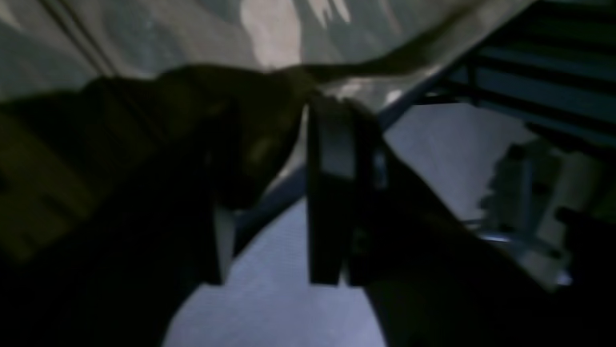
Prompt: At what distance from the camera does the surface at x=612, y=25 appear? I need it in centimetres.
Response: 26.4

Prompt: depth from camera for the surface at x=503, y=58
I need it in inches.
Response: 11.4

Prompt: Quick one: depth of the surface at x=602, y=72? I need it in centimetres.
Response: 24.8

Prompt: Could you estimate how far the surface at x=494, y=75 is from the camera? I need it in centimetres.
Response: 30.1

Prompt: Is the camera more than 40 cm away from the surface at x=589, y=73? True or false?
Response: false

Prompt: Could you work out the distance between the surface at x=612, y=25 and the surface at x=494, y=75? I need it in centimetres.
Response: 6.9

